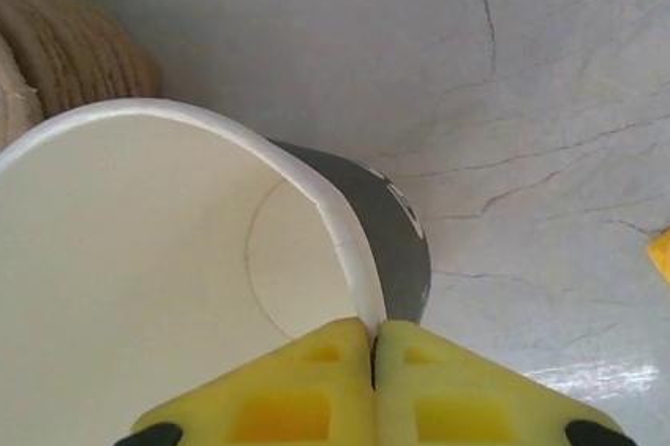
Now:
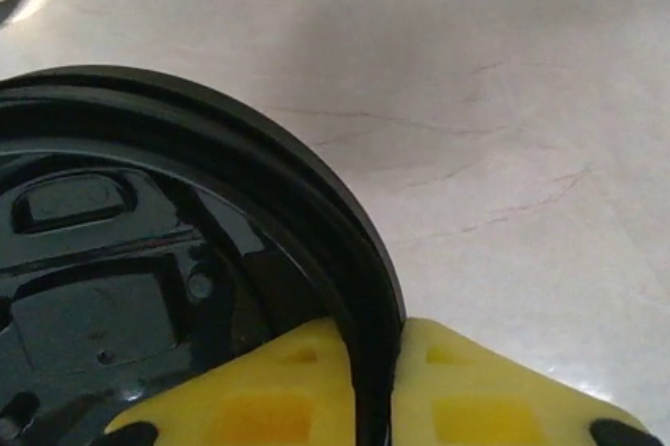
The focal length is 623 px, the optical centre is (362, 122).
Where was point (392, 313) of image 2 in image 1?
on the gripper
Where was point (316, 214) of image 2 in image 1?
moved
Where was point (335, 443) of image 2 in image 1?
on the gripper
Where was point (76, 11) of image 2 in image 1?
out of view
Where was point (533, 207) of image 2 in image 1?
out of view
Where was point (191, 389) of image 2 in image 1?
on the gripper
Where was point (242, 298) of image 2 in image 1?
out of view
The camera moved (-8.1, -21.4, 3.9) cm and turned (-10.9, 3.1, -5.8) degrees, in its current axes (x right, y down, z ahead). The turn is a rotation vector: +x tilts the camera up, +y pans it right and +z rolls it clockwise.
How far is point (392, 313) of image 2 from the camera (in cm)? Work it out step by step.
Match in image 1: it moves with the camera, so can't triangulate
Depth ≈ 8.7 cm
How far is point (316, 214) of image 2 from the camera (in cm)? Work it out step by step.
Match in image 1: it moved, so can't triangulate
Depth ≈ 8.4 cm
